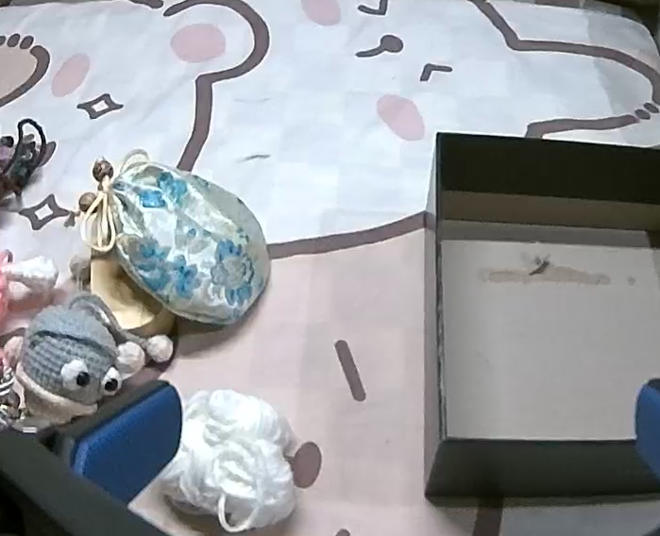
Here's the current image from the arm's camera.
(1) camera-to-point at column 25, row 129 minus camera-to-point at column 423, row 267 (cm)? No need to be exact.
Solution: 9
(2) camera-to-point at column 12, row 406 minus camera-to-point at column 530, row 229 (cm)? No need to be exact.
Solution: -9
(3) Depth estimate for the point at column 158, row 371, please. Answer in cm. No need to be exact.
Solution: 36
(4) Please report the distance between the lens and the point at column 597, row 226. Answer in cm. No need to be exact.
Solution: 40
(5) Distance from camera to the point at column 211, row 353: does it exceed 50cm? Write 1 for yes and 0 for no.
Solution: 0
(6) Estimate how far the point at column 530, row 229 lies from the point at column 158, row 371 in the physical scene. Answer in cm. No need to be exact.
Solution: 23
